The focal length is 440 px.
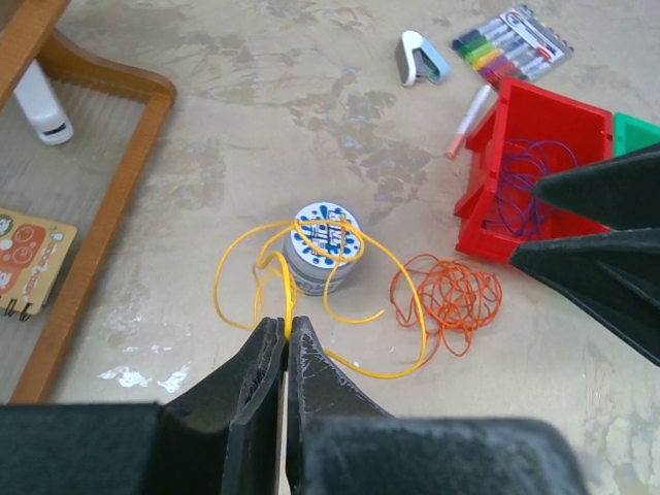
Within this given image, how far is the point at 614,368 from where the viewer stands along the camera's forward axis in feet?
1.447

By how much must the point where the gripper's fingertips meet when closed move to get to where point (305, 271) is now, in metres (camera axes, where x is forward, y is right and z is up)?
(0.214, -0.006, 0.007)

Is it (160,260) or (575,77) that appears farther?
(575,77)

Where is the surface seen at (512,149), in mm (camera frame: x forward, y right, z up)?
(512, 206, 112)

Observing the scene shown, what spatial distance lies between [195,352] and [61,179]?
21.1 cm

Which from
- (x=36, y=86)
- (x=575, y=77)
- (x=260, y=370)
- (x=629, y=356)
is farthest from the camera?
(x=575, y=77)

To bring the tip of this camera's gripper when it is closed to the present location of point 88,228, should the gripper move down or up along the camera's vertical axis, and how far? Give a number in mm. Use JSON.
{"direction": "up", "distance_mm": 44}

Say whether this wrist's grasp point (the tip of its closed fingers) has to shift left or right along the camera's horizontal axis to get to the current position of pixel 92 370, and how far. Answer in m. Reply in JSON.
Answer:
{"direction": "left", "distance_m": 0.183}

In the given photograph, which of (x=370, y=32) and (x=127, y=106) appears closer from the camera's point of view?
(x=127, y=106)

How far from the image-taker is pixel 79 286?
35.6 centimetres

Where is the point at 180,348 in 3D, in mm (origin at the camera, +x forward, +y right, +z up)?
(375, -129, -87)

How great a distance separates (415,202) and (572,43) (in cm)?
35.8

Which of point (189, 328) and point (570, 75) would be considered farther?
point (570, 75)

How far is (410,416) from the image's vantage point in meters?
0.390

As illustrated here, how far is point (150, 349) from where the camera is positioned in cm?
37.1

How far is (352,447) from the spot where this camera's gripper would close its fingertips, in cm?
11.8

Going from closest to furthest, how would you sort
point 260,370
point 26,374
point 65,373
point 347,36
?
point 260,370 < point 26,374 < point 65,373 < point 347,36

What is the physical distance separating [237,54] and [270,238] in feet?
0.769

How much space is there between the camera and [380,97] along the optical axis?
0.516 metres

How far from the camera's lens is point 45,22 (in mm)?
287

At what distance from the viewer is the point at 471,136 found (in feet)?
1.620

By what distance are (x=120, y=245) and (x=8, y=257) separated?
0.283ft

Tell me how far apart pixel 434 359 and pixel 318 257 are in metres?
0.154

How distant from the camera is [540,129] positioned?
1.609 ft

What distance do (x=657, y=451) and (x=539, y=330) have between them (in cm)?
14.6

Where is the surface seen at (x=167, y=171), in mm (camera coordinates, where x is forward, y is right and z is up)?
(435, -162, 75)

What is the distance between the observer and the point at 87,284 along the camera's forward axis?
0.357m
